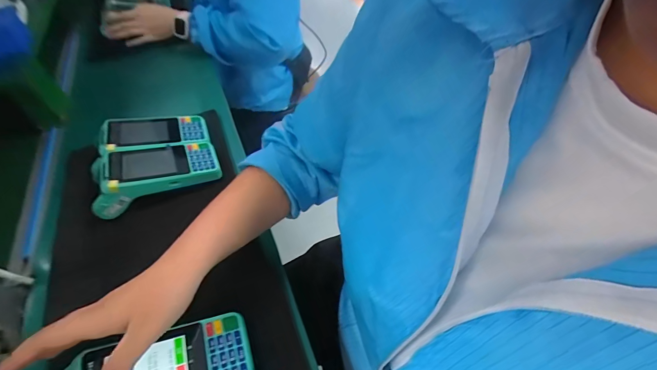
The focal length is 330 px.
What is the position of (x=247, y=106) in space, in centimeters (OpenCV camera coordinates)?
(-25.6, -24.7, 103.2)

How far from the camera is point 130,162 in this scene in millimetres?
466

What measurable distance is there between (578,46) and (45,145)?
85.7 centimetres

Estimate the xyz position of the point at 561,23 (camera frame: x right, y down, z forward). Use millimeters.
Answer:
(103, -71, 145)

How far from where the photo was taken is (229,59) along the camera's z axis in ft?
2.818

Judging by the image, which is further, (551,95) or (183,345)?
(183,345)

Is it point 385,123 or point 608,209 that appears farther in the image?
point 385,123

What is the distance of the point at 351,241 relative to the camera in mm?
286

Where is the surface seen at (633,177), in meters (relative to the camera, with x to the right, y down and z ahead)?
(0.120, -0.003, 0.130)

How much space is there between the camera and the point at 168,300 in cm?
28.4

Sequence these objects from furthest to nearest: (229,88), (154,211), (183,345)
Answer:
(229,88), (154,211), (183,345)

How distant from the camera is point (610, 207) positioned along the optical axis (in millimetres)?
136

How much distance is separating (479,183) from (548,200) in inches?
1.24

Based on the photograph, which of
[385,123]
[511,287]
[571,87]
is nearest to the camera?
[571,87]

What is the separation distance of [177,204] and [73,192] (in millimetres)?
161

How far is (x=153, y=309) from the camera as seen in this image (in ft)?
0.910

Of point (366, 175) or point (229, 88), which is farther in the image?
point (229, 88)

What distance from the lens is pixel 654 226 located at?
124 mm

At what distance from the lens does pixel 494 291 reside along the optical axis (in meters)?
0.182

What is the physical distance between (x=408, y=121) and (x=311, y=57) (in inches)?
39.41

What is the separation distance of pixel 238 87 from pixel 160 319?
100.3 cm

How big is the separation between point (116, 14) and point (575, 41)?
3.378ft

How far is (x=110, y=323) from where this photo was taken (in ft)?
0.877
